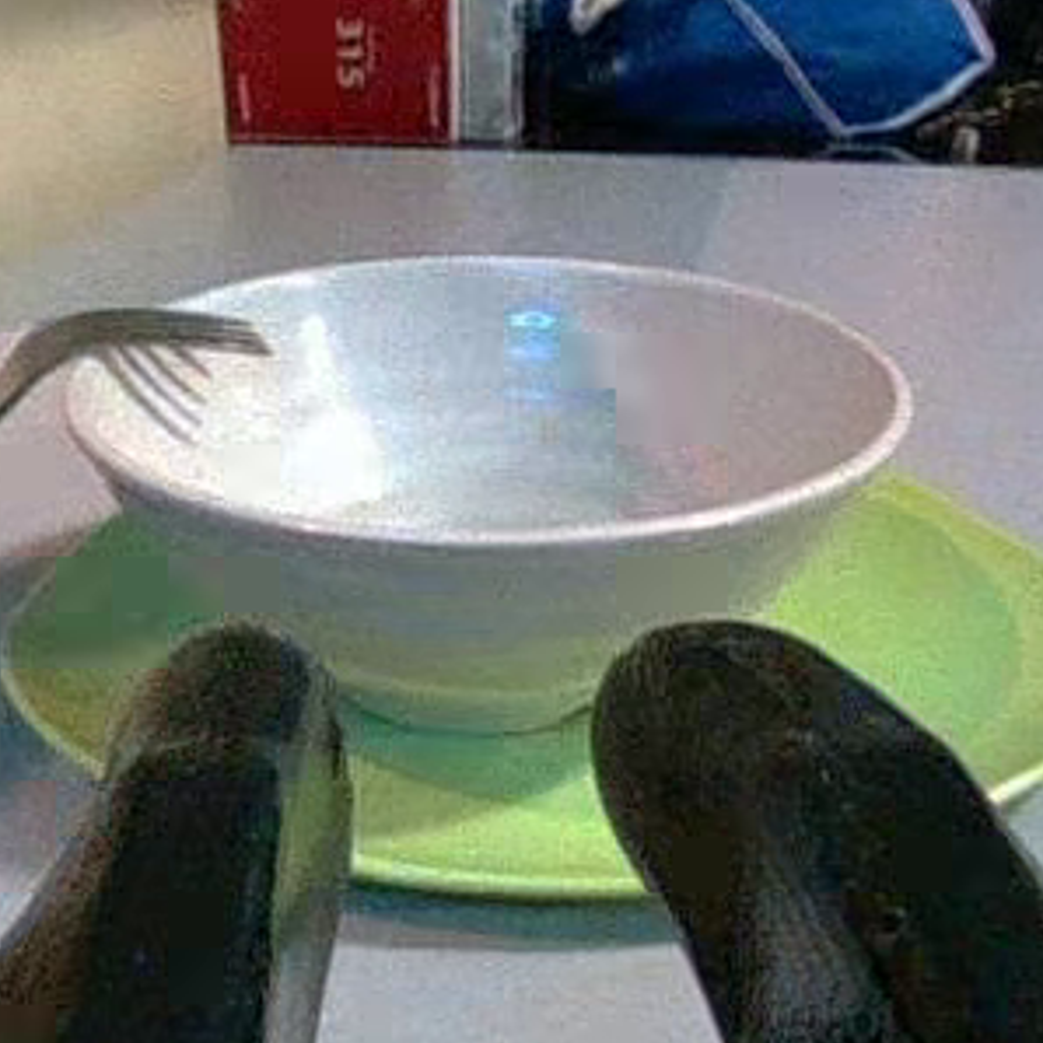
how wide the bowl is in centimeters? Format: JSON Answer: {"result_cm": 11.8}
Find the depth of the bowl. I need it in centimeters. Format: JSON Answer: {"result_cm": 33.1}
